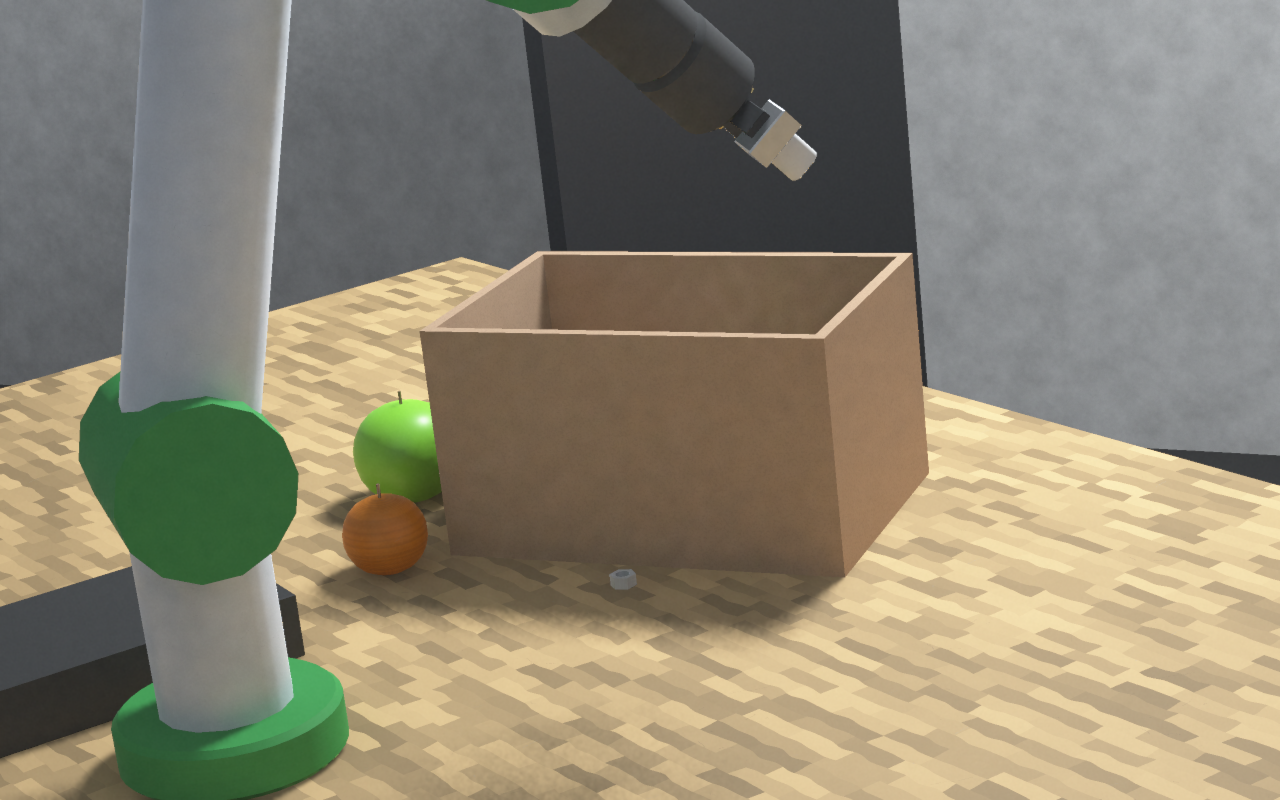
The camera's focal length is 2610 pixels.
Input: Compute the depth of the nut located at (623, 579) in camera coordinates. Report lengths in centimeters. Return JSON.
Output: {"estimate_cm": 179}
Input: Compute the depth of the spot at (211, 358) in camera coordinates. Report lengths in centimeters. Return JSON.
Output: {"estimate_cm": 149}
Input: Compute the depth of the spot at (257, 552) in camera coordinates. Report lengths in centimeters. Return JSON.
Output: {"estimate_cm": 152}
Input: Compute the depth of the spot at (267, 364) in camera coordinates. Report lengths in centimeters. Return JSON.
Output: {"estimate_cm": 239}
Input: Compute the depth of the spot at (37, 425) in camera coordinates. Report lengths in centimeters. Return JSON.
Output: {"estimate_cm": 229}
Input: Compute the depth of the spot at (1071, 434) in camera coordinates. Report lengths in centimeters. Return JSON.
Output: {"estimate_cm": 199}
